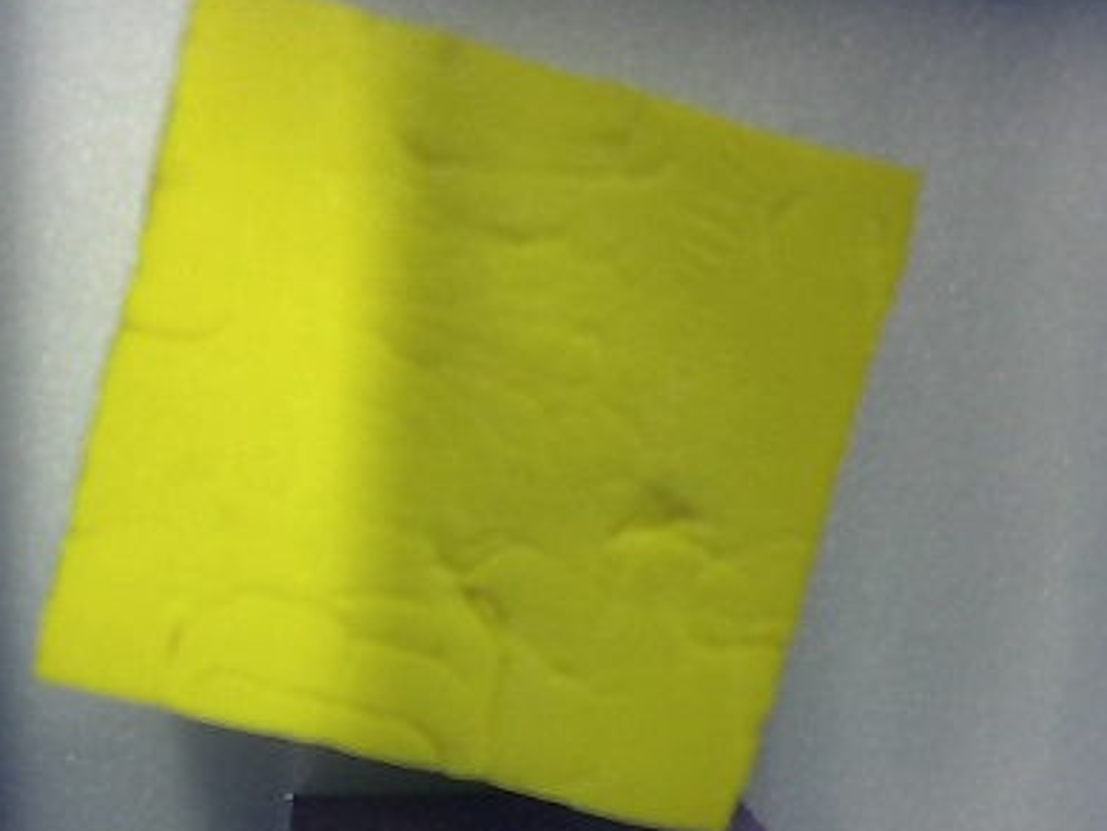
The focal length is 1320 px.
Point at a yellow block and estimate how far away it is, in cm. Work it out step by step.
Position in the image: (482, 385)
Edge pixels: (123, 324), (827, 500)
Size in pixels = √((827 − 123)² + (500 − 324)²) = 726 px
Physical size ≈ 6.0 cm
Depth = focal length × physical size / size in pixels = 1320 × 6.0 / 726 = 10.9 cm
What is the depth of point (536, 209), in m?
0.11
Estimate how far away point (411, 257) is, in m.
0.11
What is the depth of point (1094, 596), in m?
0.18
